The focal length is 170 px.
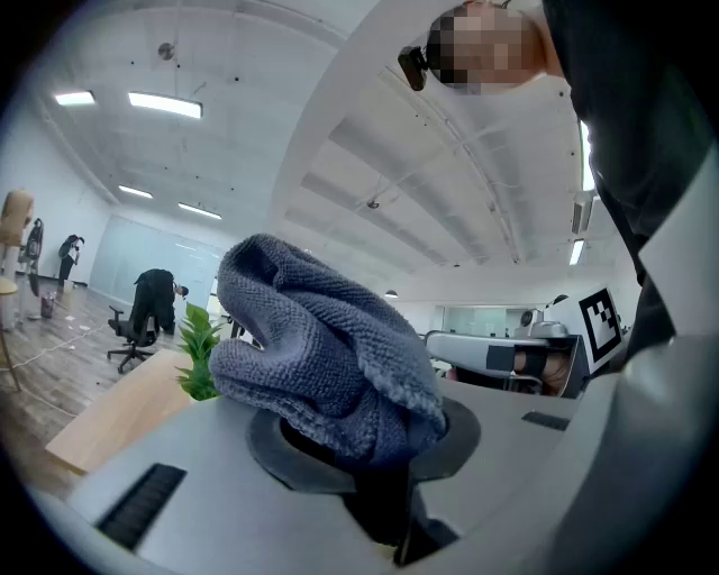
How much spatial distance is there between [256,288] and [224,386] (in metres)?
0.051

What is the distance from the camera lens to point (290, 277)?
73 mm

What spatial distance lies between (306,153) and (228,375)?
1349 mm

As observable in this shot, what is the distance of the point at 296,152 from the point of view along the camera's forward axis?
0.943m

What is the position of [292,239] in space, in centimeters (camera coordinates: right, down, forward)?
(-198.3, -143.6, 482.6)

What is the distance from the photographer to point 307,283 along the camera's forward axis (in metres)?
0.075

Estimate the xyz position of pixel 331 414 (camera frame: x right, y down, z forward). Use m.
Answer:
(-0.012, 0.056, 0.064)

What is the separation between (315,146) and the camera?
35.55 inches

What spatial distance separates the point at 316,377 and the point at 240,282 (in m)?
0.052

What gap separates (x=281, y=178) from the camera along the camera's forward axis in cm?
120.0

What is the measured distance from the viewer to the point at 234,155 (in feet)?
7.256

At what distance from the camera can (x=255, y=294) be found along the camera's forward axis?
0.067m

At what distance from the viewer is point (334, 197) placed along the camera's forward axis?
10.588 ft

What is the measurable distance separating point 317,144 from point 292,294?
4.109ft

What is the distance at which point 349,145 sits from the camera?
2.000 m

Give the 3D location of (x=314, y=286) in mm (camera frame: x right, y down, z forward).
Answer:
(-20, 0, 76)
